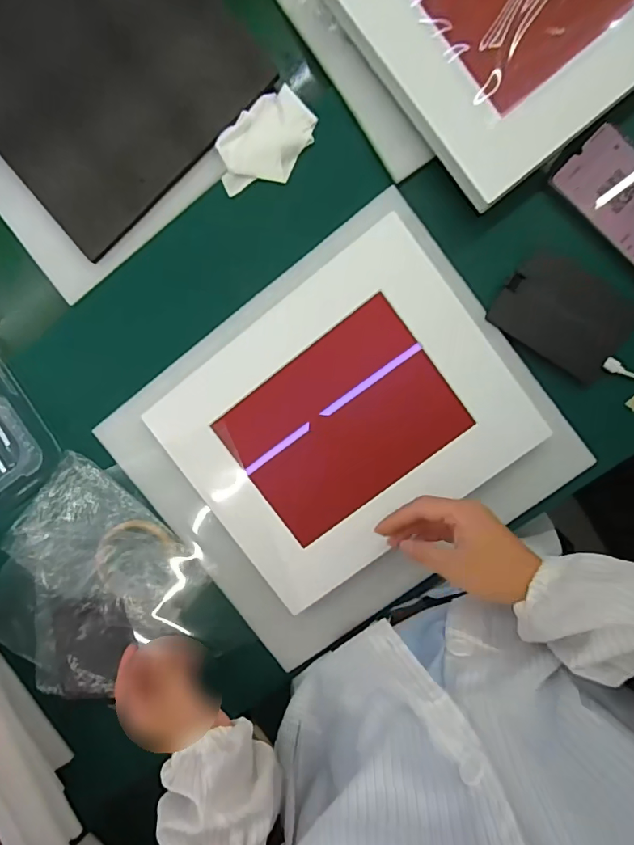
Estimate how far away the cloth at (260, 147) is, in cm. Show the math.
Endpoints: (224, 188), (310, 109)
Physical size ≈ 11.0 cm
Size in the image = sqrt((310 - 224)^2 + (188 - 109)^2) = 117 px
Focal length ≈ 470 px
Depth = focal length * physical size / size in the image = 470 * 11.0 / 117 = 44.2 cm
